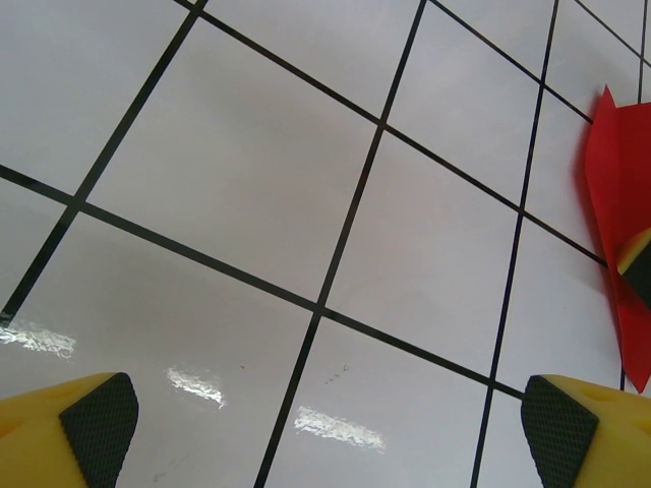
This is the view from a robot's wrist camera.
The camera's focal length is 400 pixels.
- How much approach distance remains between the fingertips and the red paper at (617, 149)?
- 21.8 centimetres.
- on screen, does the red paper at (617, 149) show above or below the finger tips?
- Above.
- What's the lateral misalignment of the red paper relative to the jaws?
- 20.8 centimetres right.
